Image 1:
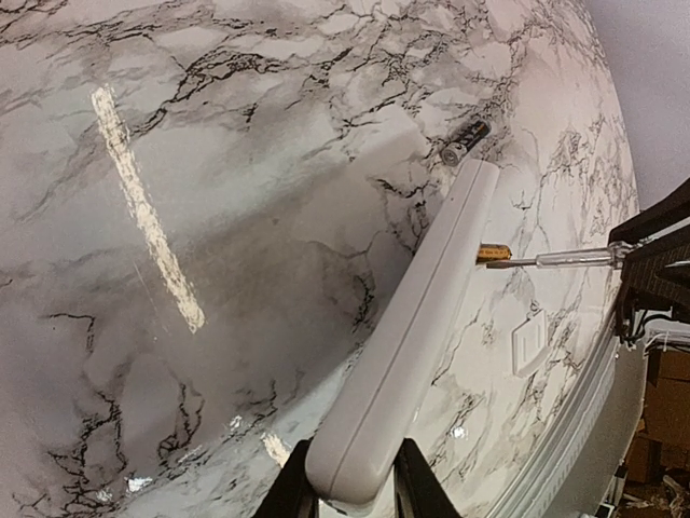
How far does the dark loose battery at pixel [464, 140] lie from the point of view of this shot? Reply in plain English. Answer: The range from the camera to the dark loose battery at pixel [464, 140] is 6.7 inches.
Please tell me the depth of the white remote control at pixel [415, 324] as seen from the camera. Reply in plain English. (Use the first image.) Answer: The camera sees the white remote control at pixel [415, 324] at a depth of 3.3 inches.
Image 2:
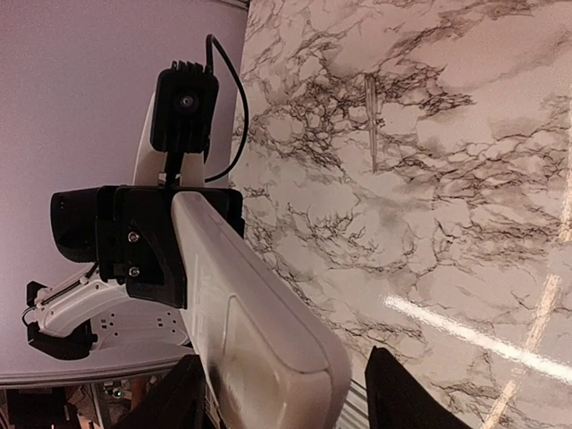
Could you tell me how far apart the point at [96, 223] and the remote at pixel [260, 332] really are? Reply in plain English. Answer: A string stretched from the point at [96, 223] to the remote at pixel [260, 332] would measure 6.3 inches.
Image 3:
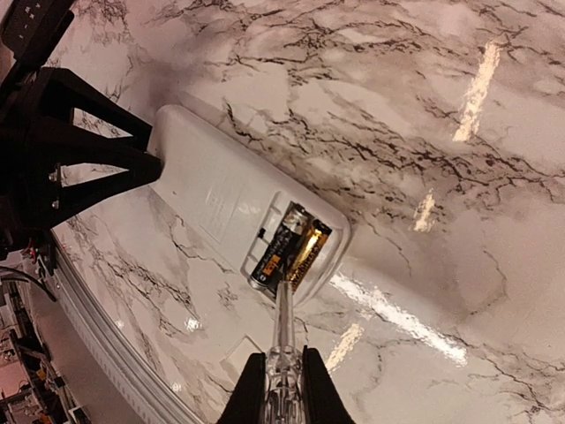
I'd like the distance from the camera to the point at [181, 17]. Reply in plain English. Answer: Along the camera's viewing axis, the point at [181, 17] is 6.8 inches out.
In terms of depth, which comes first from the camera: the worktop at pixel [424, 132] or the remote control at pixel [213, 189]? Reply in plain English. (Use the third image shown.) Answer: From the camera's viewpoint, the closer of the worktop at pixel [424, 132] and the remote control at pixel [213, 189] is the worktop.
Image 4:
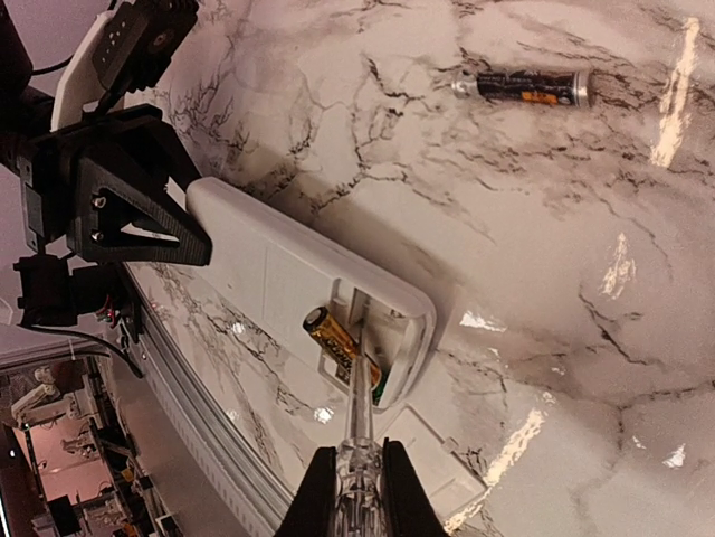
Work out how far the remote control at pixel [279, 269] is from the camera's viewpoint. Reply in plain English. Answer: The camera sees the remote control at pixel [279, 269] at a depth of 5.8 inches.
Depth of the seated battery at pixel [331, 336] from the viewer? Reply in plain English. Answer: The camera is separated from the seated battery at pixel [331, 336] by 5.2 inches.
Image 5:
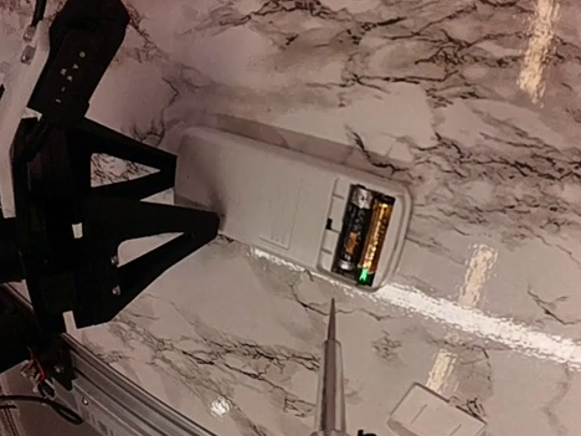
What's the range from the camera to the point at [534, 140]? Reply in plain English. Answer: The camera is separated from the point at [534, 140] by 6.3 inches.
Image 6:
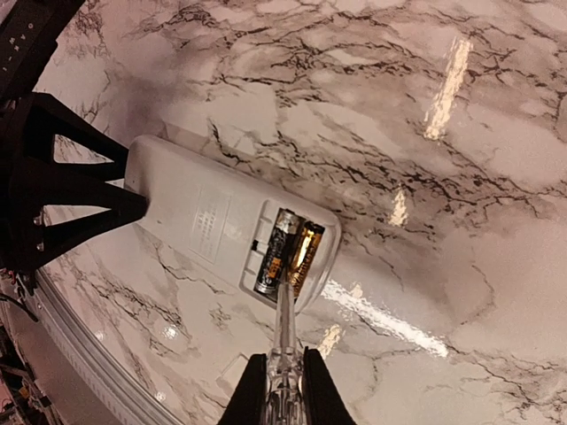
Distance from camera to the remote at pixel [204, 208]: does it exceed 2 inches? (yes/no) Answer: yes
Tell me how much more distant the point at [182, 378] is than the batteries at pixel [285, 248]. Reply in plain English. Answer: The camera's distance to the point at [182, 378] is greater than its distance to the batteries at pixel [285, 248] by 3.0 inches.
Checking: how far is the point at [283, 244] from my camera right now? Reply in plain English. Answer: From the viewpoint of this photo, the point at [283, 244] is 5.2 inches away.
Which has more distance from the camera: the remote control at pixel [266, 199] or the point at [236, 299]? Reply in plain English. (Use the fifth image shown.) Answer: Between the point at [236, 299] and the remote control at pixel [266, 199], the one lying at greater depth is the point at [236, 299].
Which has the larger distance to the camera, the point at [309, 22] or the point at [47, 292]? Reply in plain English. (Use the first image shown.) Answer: Of the point at [309, 22] and the point at [47, 292], the camera is farther from the point at [309, 22].
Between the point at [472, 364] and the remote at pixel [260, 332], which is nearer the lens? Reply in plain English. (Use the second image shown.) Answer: Between the remote at pixel [260, 332] and the point at [472, 364], the one that comes first in depth is the remote at pixel [260, 332].
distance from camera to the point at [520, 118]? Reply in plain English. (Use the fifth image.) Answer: The point at [520, 118] is at a depth of 6.3 inches.
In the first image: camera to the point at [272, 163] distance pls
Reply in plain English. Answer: The image puts the point at [272, 163] at a depth of 4.7 inches.
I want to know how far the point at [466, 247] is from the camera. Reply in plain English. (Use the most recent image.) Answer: The depth of the point at [466, 247] is 4.3 inches.
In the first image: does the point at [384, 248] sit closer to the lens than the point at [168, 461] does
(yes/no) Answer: no
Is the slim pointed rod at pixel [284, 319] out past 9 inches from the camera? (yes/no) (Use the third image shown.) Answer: no
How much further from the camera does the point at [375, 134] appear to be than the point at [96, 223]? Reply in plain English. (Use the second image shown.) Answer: How much farther the point at [375, 134] is than the point at [96, 223] from the camera: 7.8 inches.
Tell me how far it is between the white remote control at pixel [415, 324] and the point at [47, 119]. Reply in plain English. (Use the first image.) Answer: The actual distance between the white remote control at pixel [415, 324] and the point at [47, 119] is close to 4.7 inches.
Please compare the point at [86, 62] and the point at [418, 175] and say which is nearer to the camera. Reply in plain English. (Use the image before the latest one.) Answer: Between the point at [86, 62] and the point at [418, 175], the one that comes first in depth is the point at [86, 62].
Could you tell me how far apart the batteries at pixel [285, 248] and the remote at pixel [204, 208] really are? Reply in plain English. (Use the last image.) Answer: The distance of the batteries at pixel [285, 248] from the remote at pixel [204, 208] is about 1.8 inches.
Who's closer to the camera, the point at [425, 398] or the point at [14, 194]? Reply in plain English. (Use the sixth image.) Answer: Out of the point at [425, 398] and the point at [14, 194], closest to the camera is the point at [14, 194].
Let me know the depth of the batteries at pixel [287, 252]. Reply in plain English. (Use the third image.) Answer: The camera depth at the batteries at pixel [287, 252] is 5.2 inches.
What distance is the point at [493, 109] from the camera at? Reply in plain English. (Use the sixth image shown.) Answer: Along the camera's viewing axis, the point at [493, 109] is 3.8 inches out.
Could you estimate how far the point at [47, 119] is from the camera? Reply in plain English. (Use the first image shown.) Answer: The z-distance from the camera to the point at [47, 119] is 3.0 inches.
